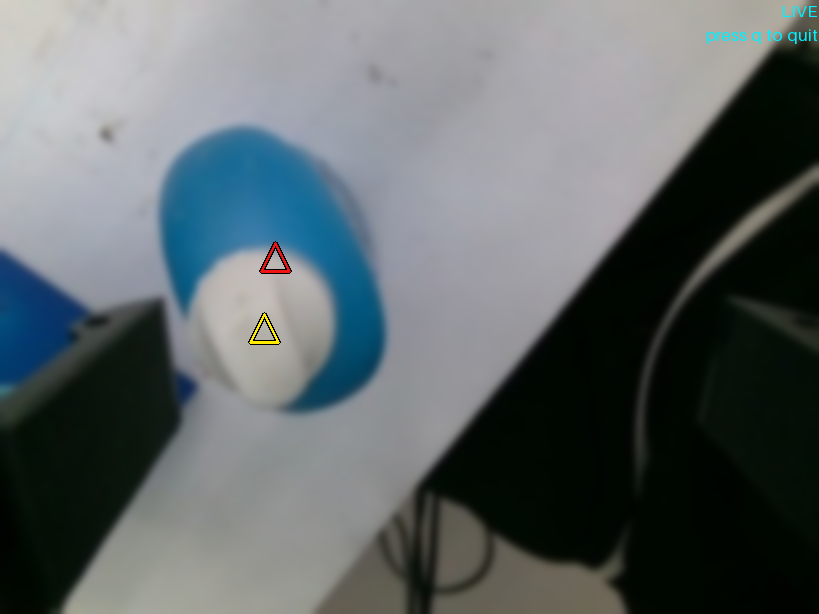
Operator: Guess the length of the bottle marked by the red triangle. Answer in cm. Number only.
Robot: 8.0
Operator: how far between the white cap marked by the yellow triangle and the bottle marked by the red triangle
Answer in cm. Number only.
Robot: 1.7
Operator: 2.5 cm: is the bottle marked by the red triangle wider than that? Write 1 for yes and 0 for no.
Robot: 1
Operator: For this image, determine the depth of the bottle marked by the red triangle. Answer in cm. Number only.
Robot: 12.1
